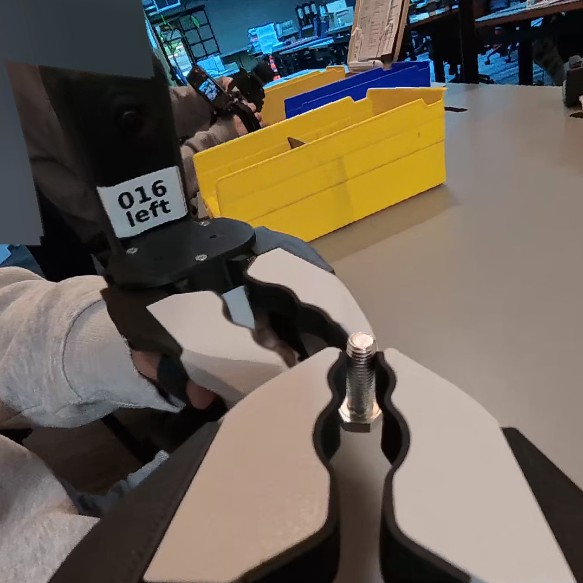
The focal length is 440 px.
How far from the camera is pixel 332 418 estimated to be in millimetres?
99

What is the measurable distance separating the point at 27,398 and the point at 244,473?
1.072 feet

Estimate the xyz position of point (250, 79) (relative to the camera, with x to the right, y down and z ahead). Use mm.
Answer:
(-72, -463, 1145)

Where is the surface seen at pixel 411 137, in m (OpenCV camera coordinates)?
(0.145, -0.170, 0.531)

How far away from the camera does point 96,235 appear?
1.018 metres

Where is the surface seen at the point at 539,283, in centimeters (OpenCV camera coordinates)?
(19.5, -0.6, 32.0)

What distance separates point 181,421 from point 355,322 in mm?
221

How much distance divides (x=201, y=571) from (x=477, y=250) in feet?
1.285

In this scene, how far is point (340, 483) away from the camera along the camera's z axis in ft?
0.734

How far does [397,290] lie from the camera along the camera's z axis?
38.4cm

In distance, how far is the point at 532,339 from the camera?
26.7cm

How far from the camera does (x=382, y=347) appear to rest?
0.318 meters

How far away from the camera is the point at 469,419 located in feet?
0.293

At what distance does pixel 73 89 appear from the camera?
0.644 ft

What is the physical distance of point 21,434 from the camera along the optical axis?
16.30 inches

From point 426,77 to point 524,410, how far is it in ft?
2.923
